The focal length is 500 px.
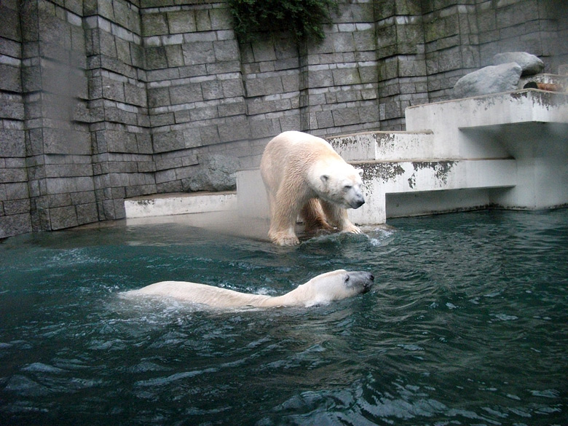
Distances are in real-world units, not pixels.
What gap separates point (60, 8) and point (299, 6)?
498cm

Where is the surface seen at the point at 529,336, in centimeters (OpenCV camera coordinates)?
(121, 60, 244)

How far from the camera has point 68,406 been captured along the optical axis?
194cm

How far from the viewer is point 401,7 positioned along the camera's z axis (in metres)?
11.5

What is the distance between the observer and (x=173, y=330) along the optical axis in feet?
9.27

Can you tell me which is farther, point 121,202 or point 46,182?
point 121,202

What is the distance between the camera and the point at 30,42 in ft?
25.0

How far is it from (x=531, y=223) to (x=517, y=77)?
2939mm

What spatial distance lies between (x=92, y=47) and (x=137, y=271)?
5.90m

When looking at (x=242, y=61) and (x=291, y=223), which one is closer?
(x=291, y=223)

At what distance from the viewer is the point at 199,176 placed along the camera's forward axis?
10.0 metres

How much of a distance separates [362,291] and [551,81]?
6.70 meters

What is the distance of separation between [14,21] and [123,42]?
8.02 feet

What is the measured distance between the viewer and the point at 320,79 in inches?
451

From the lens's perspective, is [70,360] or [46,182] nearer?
[70,360]

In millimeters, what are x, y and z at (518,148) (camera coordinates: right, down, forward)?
(3529, -974, 7465)

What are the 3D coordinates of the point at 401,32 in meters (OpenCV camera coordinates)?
(2.73, -4.20, 11.55)

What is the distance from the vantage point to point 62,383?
217cm

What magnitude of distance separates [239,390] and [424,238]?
3777 mm

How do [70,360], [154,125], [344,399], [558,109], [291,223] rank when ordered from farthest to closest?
1. [154,125]
2. [558,109]
3. [291,223]
4. [70,360]
5. [344,399]

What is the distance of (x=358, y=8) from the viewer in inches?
463

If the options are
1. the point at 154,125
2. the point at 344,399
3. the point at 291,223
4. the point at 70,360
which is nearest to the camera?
the point at 344,399

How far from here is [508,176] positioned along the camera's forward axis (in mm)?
7621
